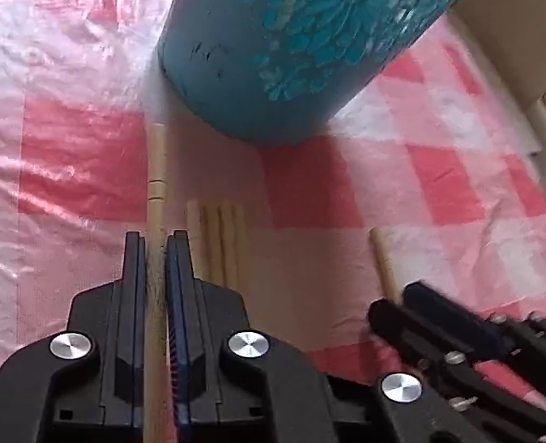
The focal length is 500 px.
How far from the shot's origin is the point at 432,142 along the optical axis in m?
0.318

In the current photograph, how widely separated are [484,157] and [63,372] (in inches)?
13.22

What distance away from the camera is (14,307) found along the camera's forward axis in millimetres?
148

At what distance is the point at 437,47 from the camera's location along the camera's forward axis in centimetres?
39.6

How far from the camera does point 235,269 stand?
0.200m

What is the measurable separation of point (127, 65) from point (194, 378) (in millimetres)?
183

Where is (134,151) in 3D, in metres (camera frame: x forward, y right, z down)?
(0.203, -0.058, -0.029)

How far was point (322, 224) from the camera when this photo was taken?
23.7 centimetres

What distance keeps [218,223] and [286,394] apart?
0.450 feet

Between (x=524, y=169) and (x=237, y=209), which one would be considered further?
(x=524, y=169)

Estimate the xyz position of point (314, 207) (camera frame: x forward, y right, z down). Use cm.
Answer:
(23.9, 2.0, -0.6)

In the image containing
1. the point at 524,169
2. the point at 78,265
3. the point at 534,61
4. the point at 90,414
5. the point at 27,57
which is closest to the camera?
the point at 90,414

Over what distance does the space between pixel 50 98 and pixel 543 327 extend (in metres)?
0.246

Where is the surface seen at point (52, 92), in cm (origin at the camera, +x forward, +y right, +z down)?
(19.3, -9.3, -5.4)

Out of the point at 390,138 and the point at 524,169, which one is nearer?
the point at 390,138

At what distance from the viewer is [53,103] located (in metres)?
0.191

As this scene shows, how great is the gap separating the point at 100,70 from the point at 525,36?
37.42 inches

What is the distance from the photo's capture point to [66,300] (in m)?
0.159

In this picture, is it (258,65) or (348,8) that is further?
(258,65)

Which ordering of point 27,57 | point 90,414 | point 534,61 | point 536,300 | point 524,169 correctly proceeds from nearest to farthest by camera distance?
point 90,414 < point 27,57 < point 536,300 < point 524,169 < point 534,61

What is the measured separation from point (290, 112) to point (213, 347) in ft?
0.511

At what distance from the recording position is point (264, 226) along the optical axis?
8.64 inches

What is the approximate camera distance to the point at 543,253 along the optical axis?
321 millimetres
